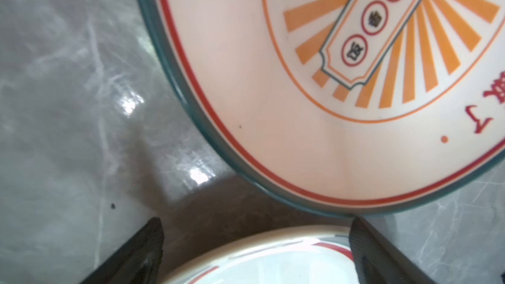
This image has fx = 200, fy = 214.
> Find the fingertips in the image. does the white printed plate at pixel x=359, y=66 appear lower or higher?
higher
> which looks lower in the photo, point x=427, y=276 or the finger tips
point x=427, y=276
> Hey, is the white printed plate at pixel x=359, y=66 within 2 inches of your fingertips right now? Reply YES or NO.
NO
